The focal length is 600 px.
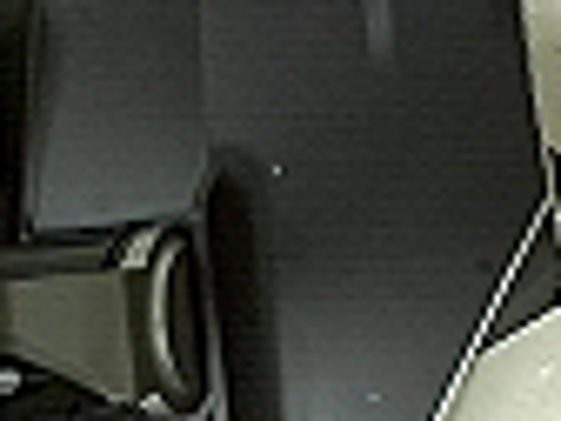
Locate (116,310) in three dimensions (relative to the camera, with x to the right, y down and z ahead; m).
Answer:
(-0.094, 0.058, 0.348)

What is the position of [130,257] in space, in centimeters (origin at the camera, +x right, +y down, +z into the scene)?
(-9.6, 3.0, 39.0)

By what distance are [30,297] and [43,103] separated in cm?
27.7

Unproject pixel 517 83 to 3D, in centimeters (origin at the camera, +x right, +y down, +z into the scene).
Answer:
(15.2, -8.2, 38.7)

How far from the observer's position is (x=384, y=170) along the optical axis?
0.40 m

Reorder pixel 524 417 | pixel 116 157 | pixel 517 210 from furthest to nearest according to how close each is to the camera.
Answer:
pixel 524 417 → pixel 116 157 → pixel 517 210

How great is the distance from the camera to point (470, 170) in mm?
390

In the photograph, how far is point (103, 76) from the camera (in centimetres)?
52.4

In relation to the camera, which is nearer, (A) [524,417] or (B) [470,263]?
(B) [470,263]

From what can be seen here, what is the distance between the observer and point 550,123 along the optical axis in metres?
0.63

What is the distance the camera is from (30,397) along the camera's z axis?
30.1 centimetres

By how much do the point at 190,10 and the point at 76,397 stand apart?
1.066ft

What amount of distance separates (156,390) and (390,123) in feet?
0.76

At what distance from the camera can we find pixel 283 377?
39.9cm

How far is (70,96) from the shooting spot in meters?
0.53

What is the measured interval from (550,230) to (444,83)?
0.12 meters

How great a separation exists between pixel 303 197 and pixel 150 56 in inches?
7.85

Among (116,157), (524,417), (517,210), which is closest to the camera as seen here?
(517,210)

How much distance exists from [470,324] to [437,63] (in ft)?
0.57

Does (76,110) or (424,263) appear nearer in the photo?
(424,263)

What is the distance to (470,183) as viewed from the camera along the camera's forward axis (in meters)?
0.39

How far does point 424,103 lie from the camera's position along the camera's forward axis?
402 millimetres
